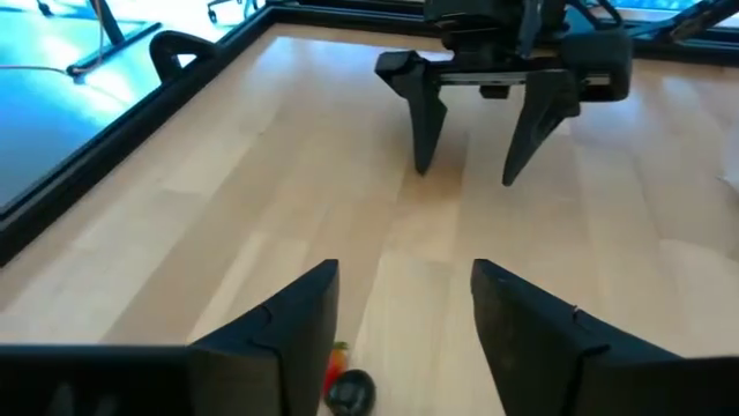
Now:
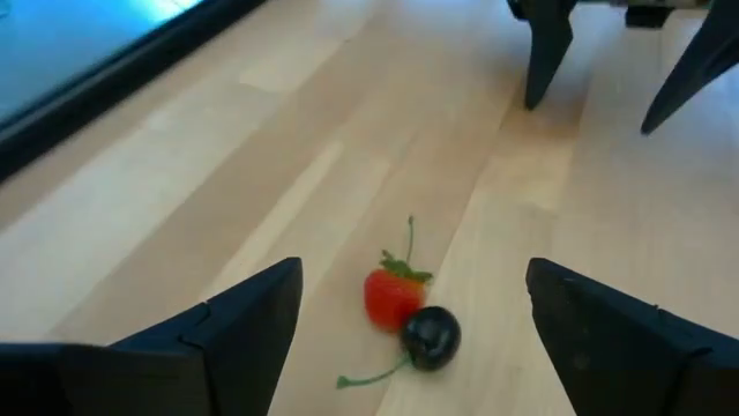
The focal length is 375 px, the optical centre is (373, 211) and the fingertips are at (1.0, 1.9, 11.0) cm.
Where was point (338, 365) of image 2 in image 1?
out of view
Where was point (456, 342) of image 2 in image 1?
[372, 397]
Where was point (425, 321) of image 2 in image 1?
[344, 384]
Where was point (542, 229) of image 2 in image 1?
[440, 279]
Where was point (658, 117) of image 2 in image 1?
[512, 174]
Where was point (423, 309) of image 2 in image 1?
[344, 373]
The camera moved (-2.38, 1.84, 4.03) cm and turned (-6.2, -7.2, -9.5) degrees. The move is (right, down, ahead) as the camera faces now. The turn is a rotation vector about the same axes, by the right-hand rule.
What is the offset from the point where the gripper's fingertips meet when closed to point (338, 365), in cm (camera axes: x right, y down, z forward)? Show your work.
Match in image 1: out of view, so can't triangulate
Depth by eye ≈ 15.6 cm
Right of the camera = (x − centre x) × depth / focal length = (338 − 373) × 15.6 / 375 = -1.5 cm
Down from the camera = (y − centre y) × depth / focal length = (365 − 211) × 15.6 / 375 = 6.4 cm
Offset = (right, down, depth) − fingertips = (-1.5, 6.4, 15.6) − (1.0, 1.9, 11.0) = (-2.5, 4.5, 4.6) cm
Would closing now pinch that exact spot? no
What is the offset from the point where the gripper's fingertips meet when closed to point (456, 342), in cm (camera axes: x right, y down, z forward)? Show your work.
Match in image 1: (372, 397)
Lens distortion: small
Without the rotation = (372, 397) rotated by (6.2, 7.2, 9.5) degrees = (392, 351)
Disparity in x = 392 − 456 = -64 px
Pixels from centre = 392 − 373 = 19 px
Depth = (focal length × move right − pixels from centre × move ahead) / disparity = (375 × (-2.38) − 19 × 4.03) / (-64) = (-892.5 − 76.57) / (-64) = -969.07 / (-64) = 15.1 cm
Right of the camera = (x − centre x) × depth / focal length = (456 − 373) × 15.1 / 375 = 3.3 cm
Down from the camera = (y − centre y) × depth / focal length = (342 − 211) × 15.1 / 375 = 5.3 cm
Offset = (right, down, depth) − fingertips = (3.3, 5.3, 15.1) − (1.0, 1.9, 11.0) = (2.3, 3.4, 4.1) cm
Would closing now pinch that exact spot? no
